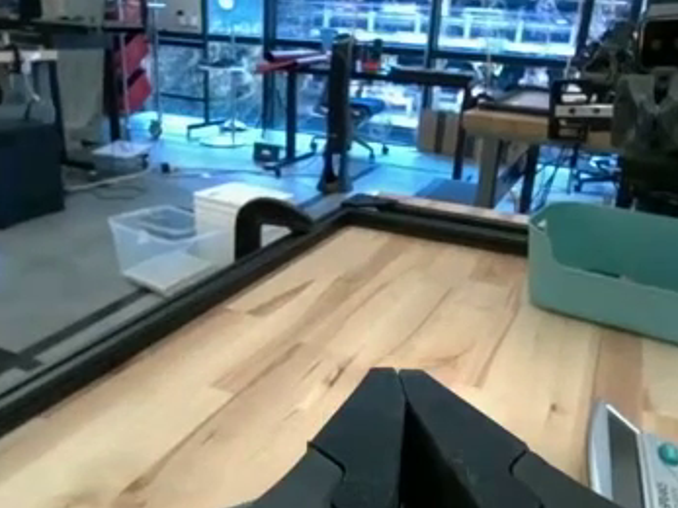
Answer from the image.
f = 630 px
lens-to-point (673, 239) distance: 517 millimeters
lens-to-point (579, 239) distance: 563 millimeters
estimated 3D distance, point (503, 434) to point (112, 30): 3872 millimeters
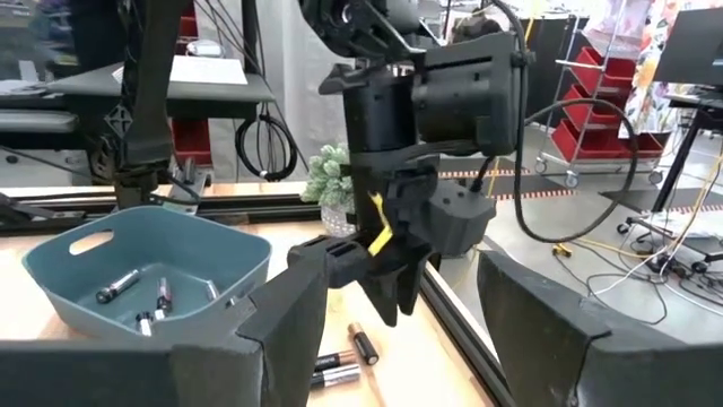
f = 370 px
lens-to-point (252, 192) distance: 681 millimeters
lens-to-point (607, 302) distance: 1938 millimeters
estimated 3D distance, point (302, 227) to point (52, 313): 320 millimeters
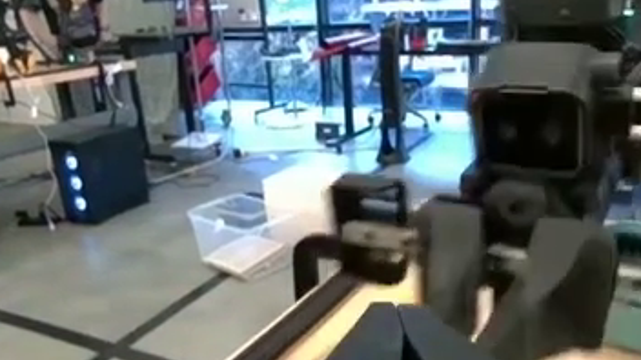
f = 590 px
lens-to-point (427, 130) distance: 4974 millimeters
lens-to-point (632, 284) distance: 240 millimeters
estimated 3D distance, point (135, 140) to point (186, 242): 867 millimeters
